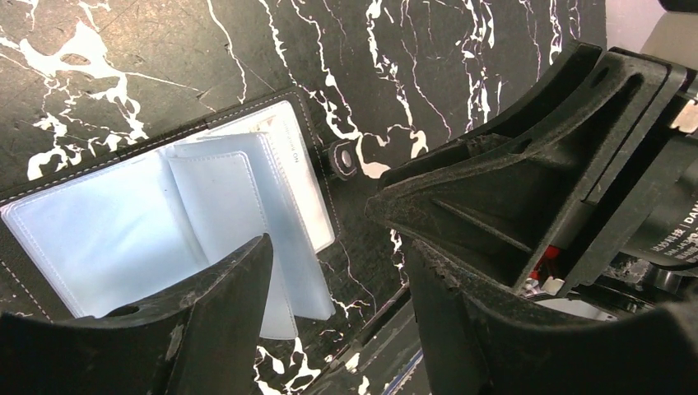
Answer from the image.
Okay, the surface at (431, 47) versus the surface at (677, 207): which one's closer to the camera?
=> The surface at (677, 207)
Okay, the surface at (613, 72) versus the surface at (313, 281): which one's closer to the camera?
=> The surface at (613, 72)
Okay, the surface at (80, 194) versus the surface at (276, 26): which one's closer to the camera?
=> The surface at (80, 194)
Checking: how far is the surface at (526, 75) from my camera right now (m)?
=> 0.342 m
How far is the surface at (526, 75) away from the surface at (313, 281) (m)?
=> 0.307 m
Please give distance of the surface at (276, 26) from the surface at (613, 72). Give it in m.
=> 0.155 m
How long would a straight line from the surface at (431, 47) to the surface at (80, 194) be (m)?
=> 0.236 m
